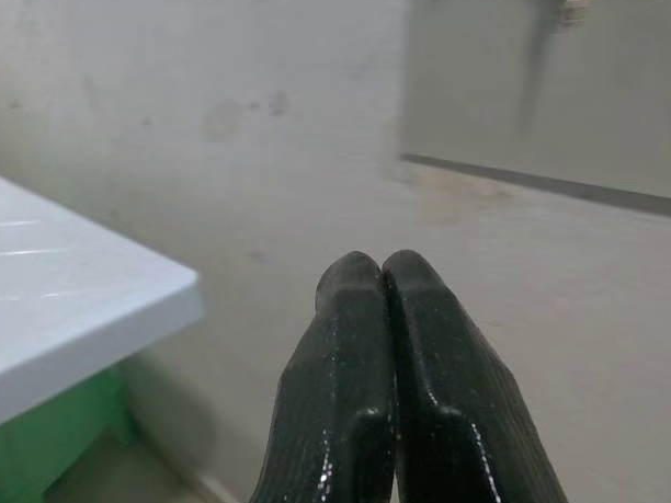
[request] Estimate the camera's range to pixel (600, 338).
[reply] Looks like 11.9in.
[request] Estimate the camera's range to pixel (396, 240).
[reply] Looks like 15.4in.
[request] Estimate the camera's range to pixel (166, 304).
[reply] Looks like 16.4in.
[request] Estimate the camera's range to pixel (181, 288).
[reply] Looks like 16.8in.
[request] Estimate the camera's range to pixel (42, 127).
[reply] Looks like 35.3in.
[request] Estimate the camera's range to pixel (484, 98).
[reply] Looks like 11.7in.
